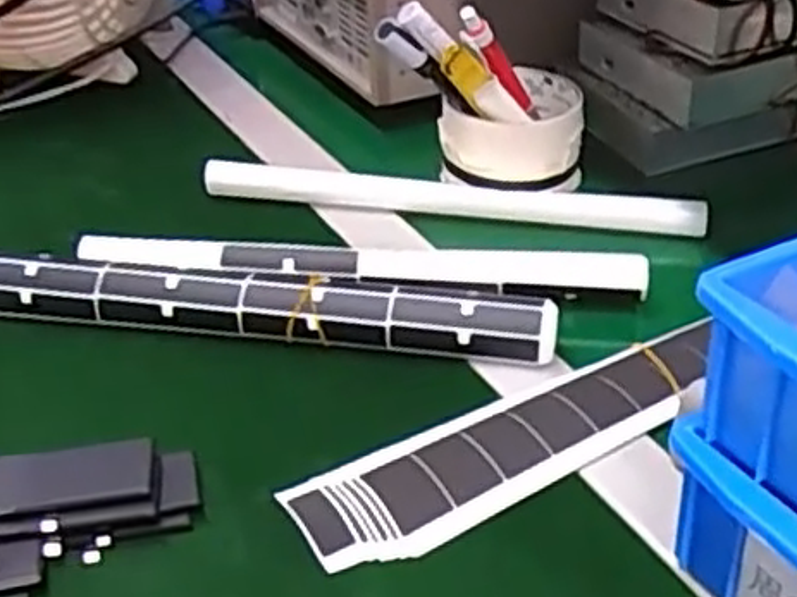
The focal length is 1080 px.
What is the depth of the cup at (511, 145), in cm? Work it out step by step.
Edges: (436, 126), (585, 126)
Actual size: about 9.1 cm
Apparent size = 585 - 436 = 149 px
Distance = focal length * actual size / apparent size = 1080 * 9.1 / 149 = 66.0 cm
